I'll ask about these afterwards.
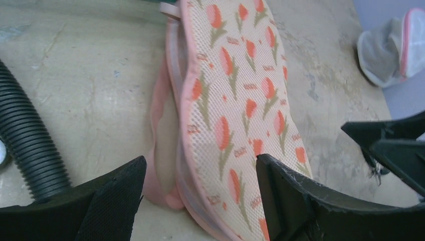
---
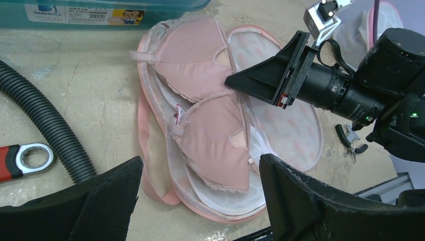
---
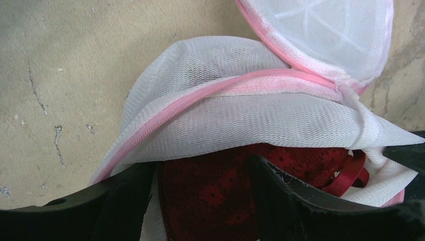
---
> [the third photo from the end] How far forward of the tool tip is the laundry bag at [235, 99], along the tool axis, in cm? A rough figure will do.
8
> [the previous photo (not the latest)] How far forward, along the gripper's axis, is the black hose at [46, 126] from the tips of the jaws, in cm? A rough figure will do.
7
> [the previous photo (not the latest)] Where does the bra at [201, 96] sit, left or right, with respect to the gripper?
left
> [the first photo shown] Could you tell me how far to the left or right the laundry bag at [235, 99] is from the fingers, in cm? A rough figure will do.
right: 3
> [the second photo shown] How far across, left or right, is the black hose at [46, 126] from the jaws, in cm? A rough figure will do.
left: 17
